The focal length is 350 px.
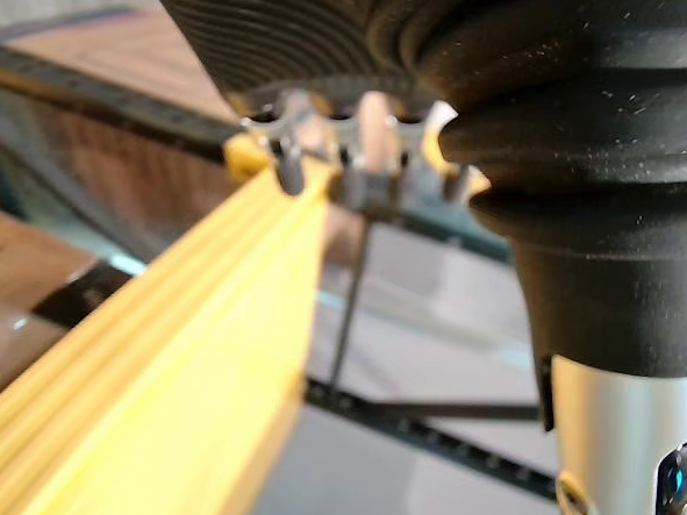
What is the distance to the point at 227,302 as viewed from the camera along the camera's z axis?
21.5 centimetres

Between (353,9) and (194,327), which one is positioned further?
(194,327)

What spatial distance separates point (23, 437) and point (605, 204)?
20.4cm

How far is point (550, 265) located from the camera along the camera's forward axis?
0.203 ft

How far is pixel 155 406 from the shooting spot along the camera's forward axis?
0.18 m

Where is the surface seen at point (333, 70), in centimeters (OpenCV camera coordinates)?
(-0.2, -4.5, 8.7)

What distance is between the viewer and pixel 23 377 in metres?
0.16

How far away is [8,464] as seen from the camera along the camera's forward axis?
0.13 m

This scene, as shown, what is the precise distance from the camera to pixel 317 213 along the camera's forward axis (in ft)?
1.06

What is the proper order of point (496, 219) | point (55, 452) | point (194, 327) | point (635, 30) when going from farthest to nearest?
point (194, 327) → point (55, 452) → point (496, 219) → point (635, 30)

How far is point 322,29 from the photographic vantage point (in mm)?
78

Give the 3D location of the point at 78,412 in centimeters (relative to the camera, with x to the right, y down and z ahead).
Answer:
(-11.2, 6.6, 14.9)

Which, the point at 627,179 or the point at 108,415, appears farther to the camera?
the point at 108,415

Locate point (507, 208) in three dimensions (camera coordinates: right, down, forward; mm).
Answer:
(30, -9, 63)

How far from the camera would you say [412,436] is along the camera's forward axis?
0.61 m

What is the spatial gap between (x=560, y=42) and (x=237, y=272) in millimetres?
204

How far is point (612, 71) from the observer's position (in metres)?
0.04

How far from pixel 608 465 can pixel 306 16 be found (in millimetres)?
110

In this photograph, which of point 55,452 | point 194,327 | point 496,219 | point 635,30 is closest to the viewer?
point 635,30

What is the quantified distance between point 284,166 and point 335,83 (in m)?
0.07

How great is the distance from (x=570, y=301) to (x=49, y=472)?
18.4 centimetres

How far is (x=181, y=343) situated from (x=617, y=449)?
0.597ft

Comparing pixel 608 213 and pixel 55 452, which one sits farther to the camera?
pixel 55 452
